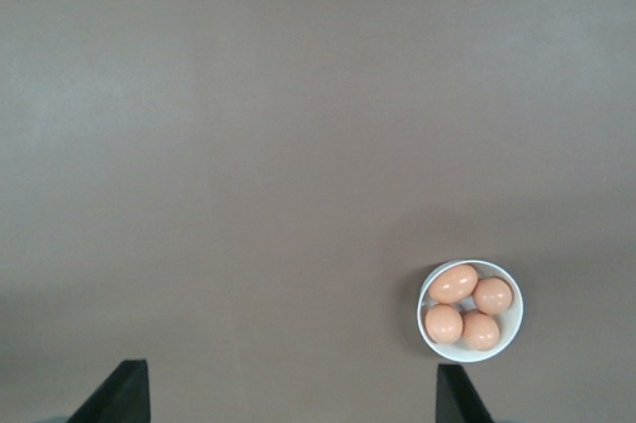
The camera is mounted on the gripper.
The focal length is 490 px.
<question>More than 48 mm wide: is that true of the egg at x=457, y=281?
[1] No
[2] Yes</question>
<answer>1</answer>
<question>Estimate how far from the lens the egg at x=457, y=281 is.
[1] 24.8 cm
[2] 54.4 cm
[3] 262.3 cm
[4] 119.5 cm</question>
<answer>2</answer>
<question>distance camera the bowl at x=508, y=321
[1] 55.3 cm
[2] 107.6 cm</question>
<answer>1</answer>
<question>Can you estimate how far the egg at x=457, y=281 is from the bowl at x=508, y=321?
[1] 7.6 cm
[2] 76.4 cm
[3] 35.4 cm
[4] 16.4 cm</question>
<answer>1</answer>
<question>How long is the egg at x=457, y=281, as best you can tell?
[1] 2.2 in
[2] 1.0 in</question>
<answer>1</answer>
